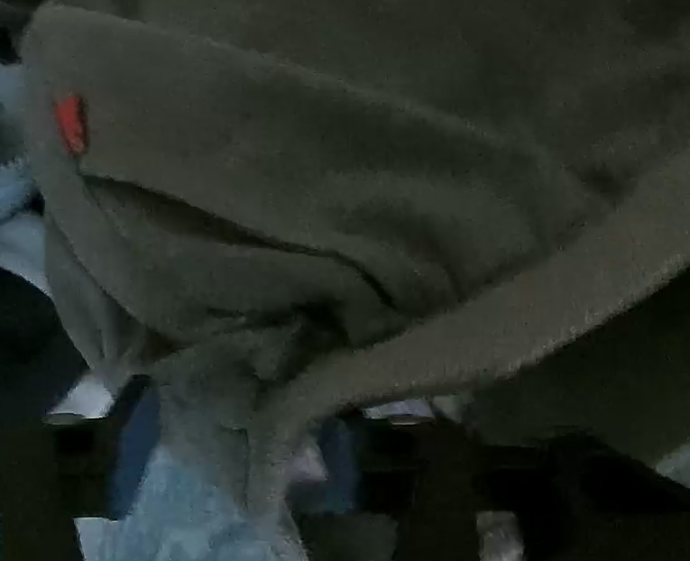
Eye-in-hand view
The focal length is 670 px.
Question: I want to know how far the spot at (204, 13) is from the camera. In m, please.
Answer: 0.211 m.

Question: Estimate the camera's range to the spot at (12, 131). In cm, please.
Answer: 21.3 cm.

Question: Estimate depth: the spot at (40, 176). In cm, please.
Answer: 18.5 cm.

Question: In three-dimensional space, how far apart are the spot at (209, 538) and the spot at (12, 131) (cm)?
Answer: 15.9 cm.

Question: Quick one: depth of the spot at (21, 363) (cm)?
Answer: 18.5 cm.

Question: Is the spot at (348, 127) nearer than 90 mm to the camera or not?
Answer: No.

